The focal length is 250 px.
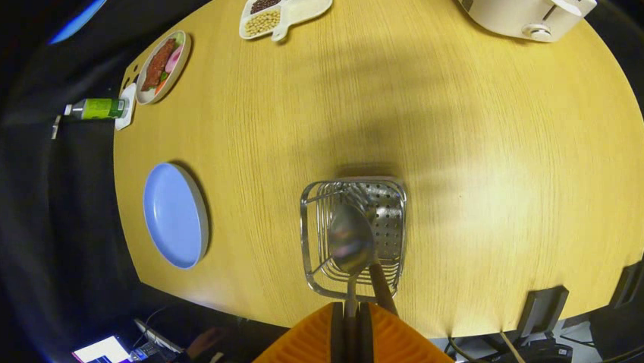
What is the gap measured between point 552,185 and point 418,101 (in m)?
0.174

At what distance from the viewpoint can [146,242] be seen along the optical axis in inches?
19.44

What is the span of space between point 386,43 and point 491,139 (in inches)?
6.51

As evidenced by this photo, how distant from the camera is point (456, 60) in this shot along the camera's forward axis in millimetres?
204

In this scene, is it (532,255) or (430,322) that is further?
(430,322)

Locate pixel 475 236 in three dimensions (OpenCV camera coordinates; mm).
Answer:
(158, 62, 215)

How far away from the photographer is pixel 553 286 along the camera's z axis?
0.168 meters

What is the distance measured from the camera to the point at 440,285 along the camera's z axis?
0.774 ft

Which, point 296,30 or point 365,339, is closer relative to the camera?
point 365,339

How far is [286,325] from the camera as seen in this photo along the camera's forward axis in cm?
33.4

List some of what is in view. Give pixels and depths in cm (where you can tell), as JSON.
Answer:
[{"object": "blue plate", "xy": [175, 215], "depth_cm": 40.8}, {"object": "wire cutlery holder", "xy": [318, 229]}, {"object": "metal spoon", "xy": [351, 238]}, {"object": "lit screen", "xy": [105, 358]}, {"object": "dark handle", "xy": [381, 287]}, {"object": "wooden table", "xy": [507, 153], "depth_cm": 19.3}]

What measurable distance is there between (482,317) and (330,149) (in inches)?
11.82

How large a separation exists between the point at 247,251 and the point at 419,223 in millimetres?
249

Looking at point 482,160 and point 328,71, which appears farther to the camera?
point 328,71

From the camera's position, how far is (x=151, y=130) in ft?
1.486

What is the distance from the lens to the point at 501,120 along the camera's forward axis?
19.2 centimetres

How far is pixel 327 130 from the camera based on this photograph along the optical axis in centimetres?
27.8

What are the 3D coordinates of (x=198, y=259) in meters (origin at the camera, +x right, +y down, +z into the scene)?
(-0.209, 0.138, 0.356)
